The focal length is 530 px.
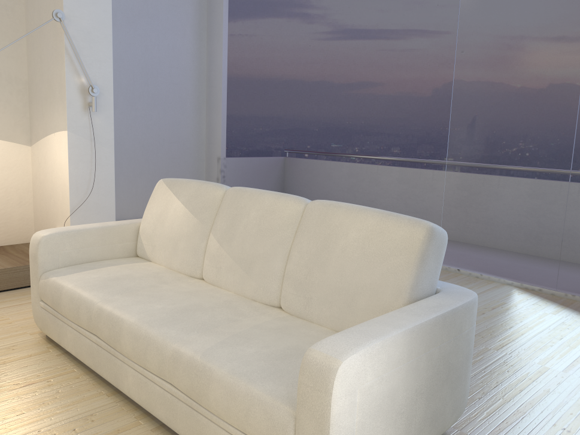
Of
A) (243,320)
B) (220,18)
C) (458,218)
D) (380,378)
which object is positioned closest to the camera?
(380,378)

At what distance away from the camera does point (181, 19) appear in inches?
252

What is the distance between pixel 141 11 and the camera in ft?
19.7

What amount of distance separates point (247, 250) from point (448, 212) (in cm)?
263

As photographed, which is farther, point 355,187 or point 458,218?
point 355,187

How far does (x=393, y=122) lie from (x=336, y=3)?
237 cm

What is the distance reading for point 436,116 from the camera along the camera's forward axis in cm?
965

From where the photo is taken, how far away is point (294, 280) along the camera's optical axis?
2248 millimetres

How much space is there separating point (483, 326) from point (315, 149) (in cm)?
698

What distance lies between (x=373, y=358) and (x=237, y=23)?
30.1ft

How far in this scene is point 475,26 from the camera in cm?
426

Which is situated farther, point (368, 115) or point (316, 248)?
point (368, 115)

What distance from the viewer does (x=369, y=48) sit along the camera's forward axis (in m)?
9.56

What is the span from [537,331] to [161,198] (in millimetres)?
2382

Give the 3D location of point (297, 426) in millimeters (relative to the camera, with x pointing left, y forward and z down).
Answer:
(-22, 1484, 586)

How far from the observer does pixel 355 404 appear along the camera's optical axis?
1.46 meters

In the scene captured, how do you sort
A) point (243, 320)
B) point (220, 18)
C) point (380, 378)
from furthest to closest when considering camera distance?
1. point (220, 18)
2. point (243, 320)
3. point (380, 378)

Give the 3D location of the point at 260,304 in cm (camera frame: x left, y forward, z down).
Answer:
(13, 237, 39)

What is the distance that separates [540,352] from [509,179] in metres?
1.67

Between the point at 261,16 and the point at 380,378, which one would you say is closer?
the point at 380,378

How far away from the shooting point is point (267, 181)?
287 inches

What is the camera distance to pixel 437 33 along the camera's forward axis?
9.42 meters

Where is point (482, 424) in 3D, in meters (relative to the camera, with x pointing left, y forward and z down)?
(-0.78, 2.15, 0.84)
